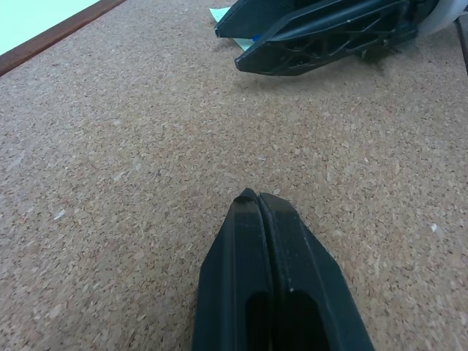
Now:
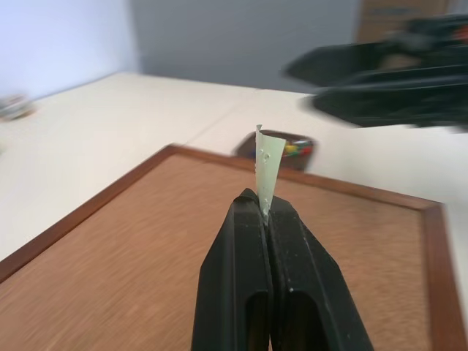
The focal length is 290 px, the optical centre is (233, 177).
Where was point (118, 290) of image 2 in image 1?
[86, 114]
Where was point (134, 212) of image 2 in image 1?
[96, 44]
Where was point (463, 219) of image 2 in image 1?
out of view
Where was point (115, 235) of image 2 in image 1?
[74, 66]
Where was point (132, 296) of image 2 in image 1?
[105, 118]
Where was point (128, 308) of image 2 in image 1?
[101, 129]
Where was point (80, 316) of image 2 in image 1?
[39, 141]
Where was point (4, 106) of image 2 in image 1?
out of view
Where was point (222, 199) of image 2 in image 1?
[207, 25]
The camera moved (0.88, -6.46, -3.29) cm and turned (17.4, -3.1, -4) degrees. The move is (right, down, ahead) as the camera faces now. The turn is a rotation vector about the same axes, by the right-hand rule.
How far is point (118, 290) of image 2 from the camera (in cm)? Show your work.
Match in image 1: (86, 114)
Lens distortion: small
With the camera's turn undone = (86, 114) rotated by (-17.4, 3.1, 4) degrees = (110, 194)
Disparity in y = 194 − 290 = -96 px
Pixels from centre = 194 − 177 = 17 px
Depth = (focal length × move down − pixels from centre × move ahead) ÷ disparity = (290 × (-6.46) − 17 × (-3.29)) ÷ (-96) = (-1873.4 − (-55.93)) ÷ (-96) = -1817.47 ÷ (-96) = 18.9 cm
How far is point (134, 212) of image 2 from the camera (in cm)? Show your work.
Match in image 1: (96, 44)
Lens distortion: small
With the camera's turn undone = (96, 44) rotated by (-17.4, 3.1, 4) degrees = (131, 134)
Disparity in y = 134 − 212 = -78 px
Pixels from centre = 134 − 177 = -43 px
Depth = (focal length × move down − pixels from centre × move ahead) ÷ disparity = (290 × (-6.46) − (-43) × (-3.29)) ÷ (-78) = (-1873.4 − 141.47) ÷ (-78) = -2014.87 ÷ (-78) = 25.8 cm
